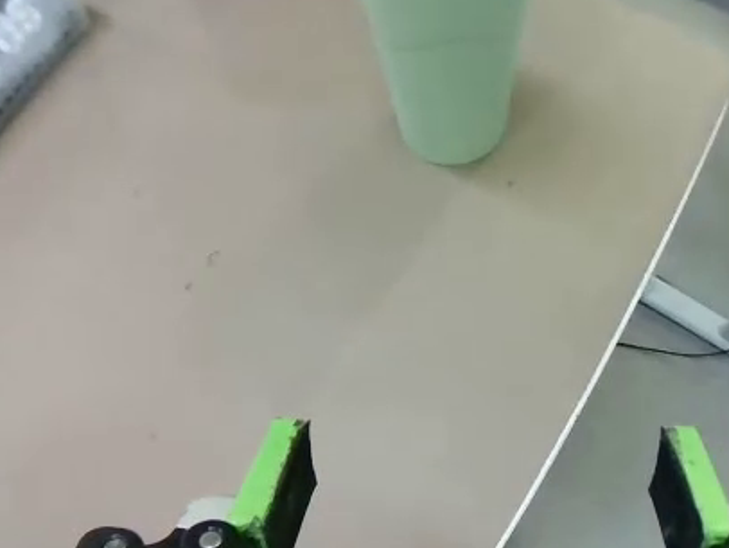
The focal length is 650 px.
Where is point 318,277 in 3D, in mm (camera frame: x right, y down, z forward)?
(-26, 2, 365)

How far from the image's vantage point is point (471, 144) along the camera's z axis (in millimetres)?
359

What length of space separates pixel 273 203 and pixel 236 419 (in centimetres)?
13.1

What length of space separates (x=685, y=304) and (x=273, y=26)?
3.087 feet

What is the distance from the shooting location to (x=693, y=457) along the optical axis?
0.11 m

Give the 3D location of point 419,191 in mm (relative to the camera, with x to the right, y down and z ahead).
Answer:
(32, -49, 378)

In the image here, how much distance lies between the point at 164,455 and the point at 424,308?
166 mm

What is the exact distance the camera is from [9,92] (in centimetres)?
45.0

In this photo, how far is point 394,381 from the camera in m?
0.34

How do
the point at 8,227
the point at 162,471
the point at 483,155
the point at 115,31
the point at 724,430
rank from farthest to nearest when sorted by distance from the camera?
the point at 724,430, the point at 115,31, the point at 8,227, the point at 483,155, the point at 162,471

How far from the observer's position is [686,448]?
117mm

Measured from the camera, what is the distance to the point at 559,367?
0.33 meters

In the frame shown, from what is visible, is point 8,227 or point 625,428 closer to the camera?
point 8,227

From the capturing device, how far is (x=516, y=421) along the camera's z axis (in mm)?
319

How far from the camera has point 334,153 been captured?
1.303 ft

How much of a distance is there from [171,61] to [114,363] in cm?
22.8

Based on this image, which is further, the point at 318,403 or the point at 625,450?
the point at 625,450
